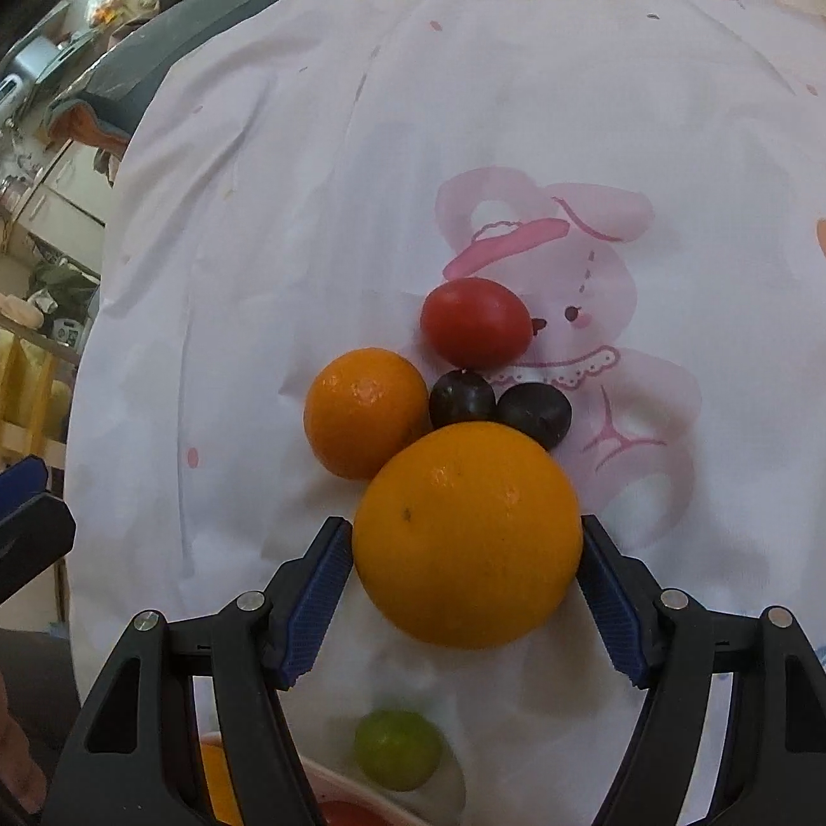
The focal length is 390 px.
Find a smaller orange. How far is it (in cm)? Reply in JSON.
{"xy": [366, 412], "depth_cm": 10.9}
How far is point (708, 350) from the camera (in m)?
0.106
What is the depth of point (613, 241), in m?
0.126
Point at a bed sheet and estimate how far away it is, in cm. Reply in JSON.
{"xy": [286, 191], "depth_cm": 17.6}
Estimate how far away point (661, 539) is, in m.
0.102
